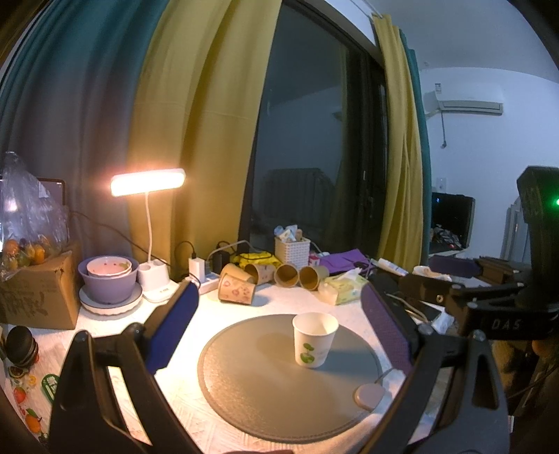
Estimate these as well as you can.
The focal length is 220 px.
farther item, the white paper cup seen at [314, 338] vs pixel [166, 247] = Pixel [166, 247]
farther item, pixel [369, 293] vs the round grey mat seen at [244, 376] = The round grey mat seen at [244, 376]
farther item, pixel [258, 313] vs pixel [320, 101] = Pixel [320, 101]
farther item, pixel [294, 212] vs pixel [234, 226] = Pixel [294, 212]
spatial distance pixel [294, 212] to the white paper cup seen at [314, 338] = 28.9 inches
